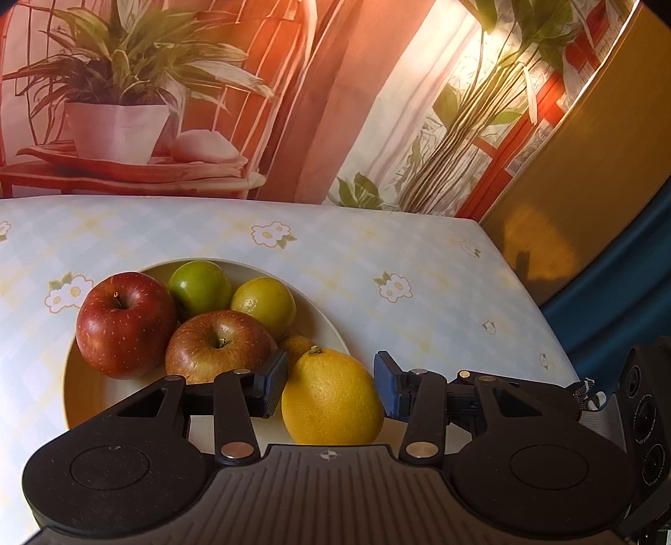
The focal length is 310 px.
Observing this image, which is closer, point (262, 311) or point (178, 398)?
point (178, 398)

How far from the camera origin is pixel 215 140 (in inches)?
12.41

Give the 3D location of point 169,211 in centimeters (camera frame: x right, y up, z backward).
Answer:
(-15.0, 6.4, -25.8)

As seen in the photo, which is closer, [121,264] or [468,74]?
[121,264]

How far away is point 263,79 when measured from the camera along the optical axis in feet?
0.900

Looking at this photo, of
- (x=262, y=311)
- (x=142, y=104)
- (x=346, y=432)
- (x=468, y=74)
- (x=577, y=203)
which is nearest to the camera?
(x=346, y=432)

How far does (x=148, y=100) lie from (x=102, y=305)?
0.806ft

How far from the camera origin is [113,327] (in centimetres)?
12.1

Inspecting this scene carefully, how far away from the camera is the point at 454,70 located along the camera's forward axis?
1.040 feet

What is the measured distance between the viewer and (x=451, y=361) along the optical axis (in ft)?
0.872

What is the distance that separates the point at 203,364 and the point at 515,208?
0.648 metres

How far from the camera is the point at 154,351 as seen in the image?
0.138 metres

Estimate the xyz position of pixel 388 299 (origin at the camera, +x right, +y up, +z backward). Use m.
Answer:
(0.054, -0.018, -0.287)

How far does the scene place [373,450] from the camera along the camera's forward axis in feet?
0.197

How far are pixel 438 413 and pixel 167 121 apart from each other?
35.3 cm

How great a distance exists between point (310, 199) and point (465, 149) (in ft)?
0.865

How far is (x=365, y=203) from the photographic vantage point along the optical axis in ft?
1.603

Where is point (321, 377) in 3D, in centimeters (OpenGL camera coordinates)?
(-0.4, -4.3, -13.1)

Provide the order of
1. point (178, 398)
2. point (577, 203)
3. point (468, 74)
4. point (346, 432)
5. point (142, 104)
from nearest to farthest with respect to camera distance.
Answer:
point (178, 398), point (346, 432), point (142, 104), point (468, 74), point (577, 203)

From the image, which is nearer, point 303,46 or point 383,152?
point 303,46

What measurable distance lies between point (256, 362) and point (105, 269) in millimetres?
154

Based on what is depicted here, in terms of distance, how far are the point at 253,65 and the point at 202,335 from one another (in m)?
0.274

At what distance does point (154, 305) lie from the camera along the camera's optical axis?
141mm
